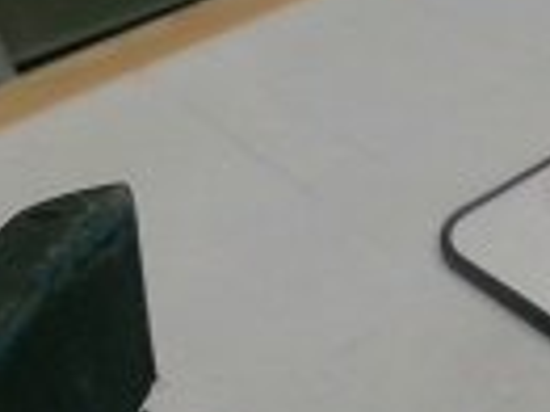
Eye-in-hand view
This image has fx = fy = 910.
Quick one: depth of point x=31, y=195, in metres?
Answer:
0.352 metres.
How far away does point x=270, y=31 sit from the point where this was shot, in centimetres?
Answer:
43.3 centimetres.
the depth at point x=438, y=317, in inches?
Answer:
9.7 inches.
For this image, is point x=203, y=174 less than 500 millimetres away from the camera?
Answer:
Yes.
